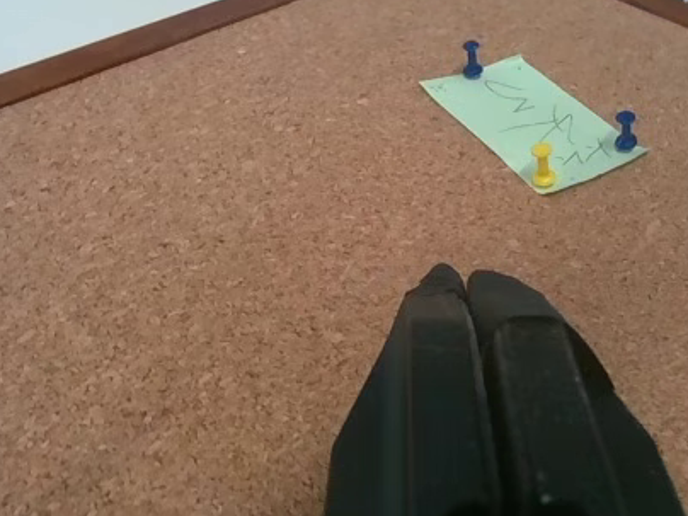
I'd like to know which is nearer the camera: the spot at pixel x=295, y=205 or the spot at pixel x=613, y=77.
The spot at pixel x=295, y=205
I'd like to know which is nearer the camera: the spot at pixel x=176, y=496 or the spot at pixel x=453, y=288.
The spot at pixel x=453, y=288
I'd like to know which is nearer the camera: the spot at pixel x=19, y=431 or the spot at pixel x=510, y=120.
The spot at pixel x=19, y=431
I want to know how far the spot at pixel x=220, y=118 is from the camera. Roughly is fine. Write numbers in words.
Nine inches
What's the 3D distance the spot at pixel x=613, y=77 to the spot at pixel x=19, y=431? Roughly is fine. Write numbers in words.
Nine inches
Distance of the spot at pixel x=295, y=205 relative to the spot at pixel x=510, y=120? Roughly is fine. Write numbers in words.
Three inches
